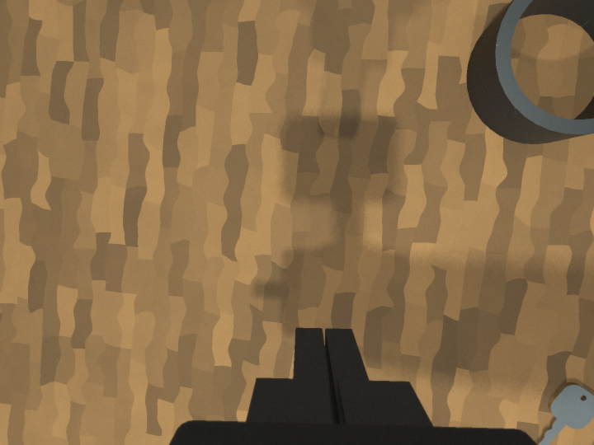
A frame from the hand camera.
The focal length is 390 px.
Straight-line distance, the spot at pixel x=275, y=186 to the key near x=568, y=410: 26 cm.
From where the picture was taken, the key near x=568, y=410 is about 27 cm away.
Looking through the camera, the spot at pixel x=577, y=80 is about 25 cm away.
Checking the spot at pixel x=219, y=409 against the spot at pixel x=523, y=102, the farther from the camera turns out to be the spot at pixel x=219, y=409.
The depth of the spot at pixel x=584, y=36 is 25 cm.
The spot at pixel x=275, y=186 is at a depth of 28 cm.
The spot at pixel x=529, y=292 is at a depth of 27 cm.
